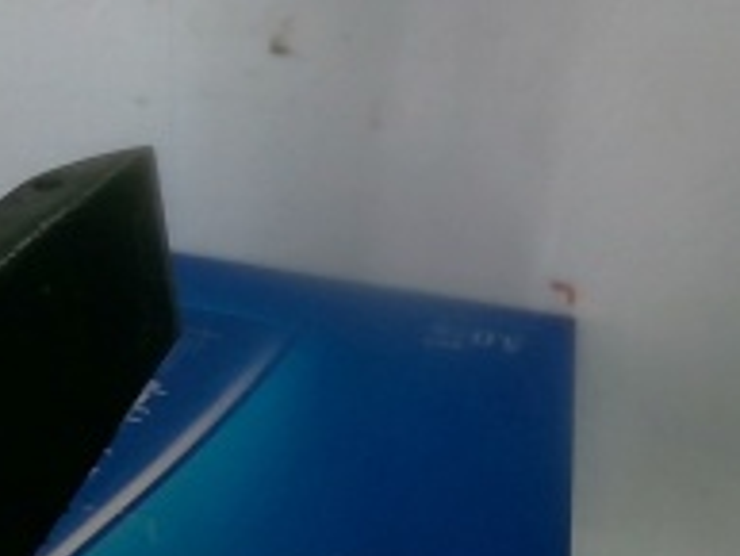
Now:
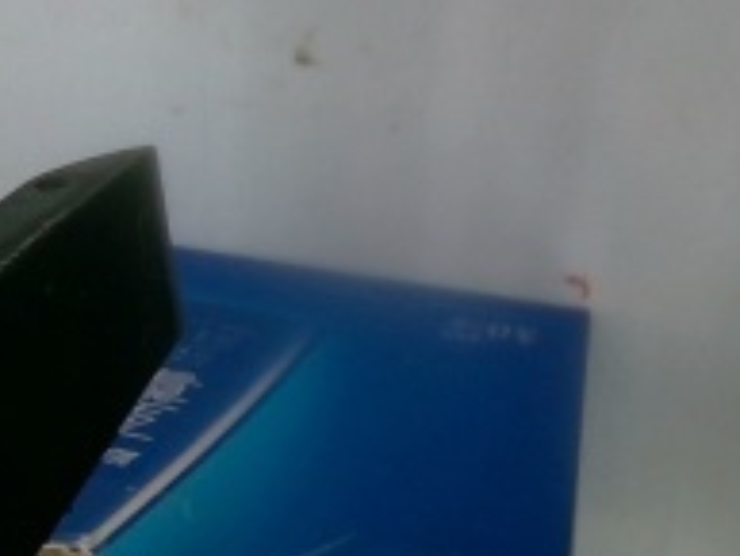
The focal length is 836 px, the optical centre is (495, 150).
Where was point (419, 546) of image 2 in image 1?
out of view
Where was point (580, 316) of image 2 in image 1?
[566, 324]
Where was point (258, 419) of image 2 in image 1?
[228, 432]
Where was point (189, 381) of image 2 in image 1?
[153, 389]
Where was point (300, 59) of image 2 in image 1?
[276, 48]
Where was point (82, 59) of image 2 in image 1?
[39, 44]
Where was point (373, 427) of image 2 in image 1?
[353, 440]
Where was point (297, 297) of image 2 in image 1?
[267, 301]
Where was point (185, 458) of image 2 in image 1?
[148, 474]
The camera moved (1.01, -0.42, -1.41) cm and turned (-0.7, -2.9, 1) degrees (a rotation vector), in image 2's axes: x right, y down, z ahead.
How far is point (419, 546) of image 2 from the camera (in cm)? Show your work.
Same point in image 1: out of view, so can't triangulate
Depth ≈ 20.3 cm
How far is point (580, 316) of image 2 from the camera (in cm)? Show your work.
Same point in image 1: (566, 324)
Lens distortion: small
Corrected for the turn = (566, 324) rotated by (0.7, 2.9, -1) degrees = (612, 313)
Parallax in x = 612 − 580 = 32 px
Pixels from centre = 612 − 495 = 117 px
Depth = (focal length × move right − pixels from centre × move ahead) / parallax = (836 × 1.01 − 117 × (-1.41)) / 32 = (844.36 − (-164.97)) / 32 = 1009.33 / 32 = 31.5 cm
